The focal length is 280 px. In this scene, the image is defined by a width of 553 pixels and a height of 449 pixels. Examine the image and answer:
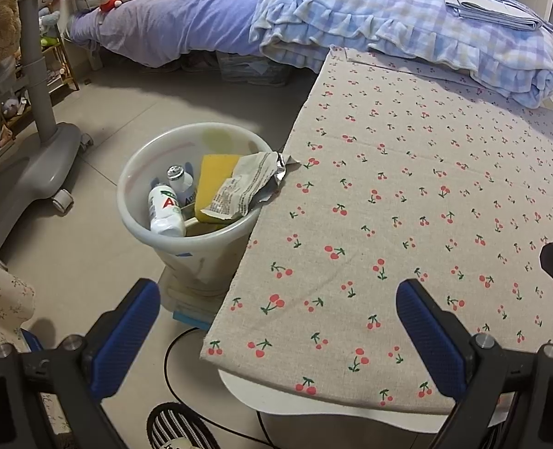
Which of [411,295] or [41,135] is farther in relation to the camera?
[41,135]

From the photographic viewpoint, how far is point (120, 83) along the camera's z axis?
1142 mm

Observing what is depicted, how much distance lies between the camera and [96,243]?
605mm

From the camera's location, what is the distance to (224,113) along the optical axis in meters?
0.896

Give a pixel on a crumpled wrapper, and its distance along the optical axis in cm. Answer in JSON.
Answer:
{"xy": [243, 185], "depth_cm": 28.2}

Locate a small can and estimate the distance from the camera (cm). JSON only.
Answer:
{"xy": [177, 178], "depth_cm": 35.9}

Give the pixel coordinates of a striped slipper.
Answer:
(188, 442)

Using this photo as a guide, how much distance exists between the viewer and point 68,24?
38.24 inches

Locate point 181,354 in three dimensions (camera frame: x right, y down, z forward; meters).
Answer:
(-0.174, 0.245, 0.467)

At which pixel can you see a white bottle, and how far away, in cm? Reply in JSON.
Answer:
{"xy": [164, 209], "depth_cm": 30.0}

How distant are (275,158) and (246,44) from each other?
58.5 centimetres

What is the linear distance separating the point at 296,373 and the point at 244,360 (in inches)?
1.42

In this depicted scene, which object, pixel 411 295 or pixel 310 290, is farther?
pixel 310 290

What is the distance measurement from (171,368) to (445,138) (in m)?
0.583

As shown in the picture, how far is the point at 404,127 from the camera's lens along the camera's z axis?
1.100 ft

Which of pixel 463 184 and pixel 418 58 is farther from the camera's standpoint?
pixel 418 58

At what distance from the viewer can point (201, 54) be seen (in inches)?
42.43

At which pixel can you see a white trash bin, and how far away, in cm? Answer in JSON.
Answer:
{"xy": [137, 171], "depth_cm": 31.9}

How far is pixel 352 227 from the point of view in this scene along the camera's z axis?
0.247m

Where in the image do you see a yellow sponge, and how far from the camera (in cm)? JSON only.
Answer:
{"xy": [212, 175], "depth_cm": 31.2}

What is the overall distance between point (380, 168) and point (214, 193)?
183 millimetres

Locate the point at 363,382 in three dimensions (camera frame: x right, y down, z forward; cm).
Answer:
(5.9, 11.0, 16.7)

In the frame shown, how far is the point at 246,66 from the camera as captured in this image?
37.06 inches
